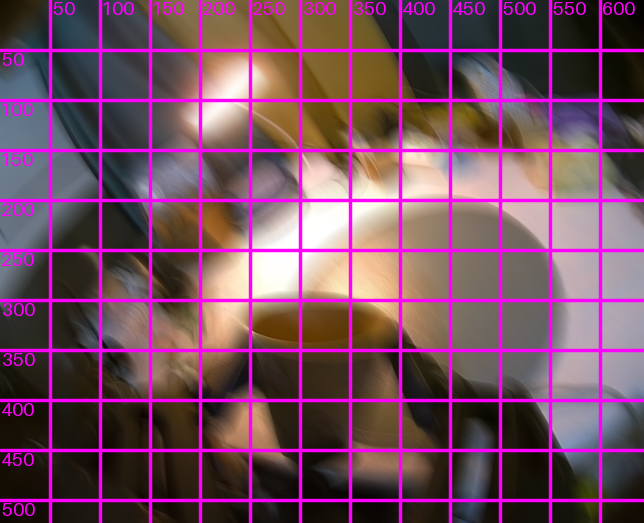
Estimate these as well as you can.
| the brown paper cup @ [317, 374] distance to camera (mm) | 82 |
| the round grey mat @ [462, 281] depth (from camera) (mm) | 220 |
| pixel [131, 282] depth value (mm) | 441 |
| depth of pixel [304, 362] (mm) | 81 |
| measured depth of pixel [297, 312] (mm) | 135 |
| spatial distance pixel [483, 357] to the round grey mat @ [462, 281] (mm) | 85 |
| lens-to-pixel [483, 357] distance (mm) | 160 |
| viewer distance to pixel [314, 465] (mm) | 93 |
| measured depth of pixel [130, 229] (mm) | 570 |
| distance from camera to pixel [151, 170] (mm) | 522 |
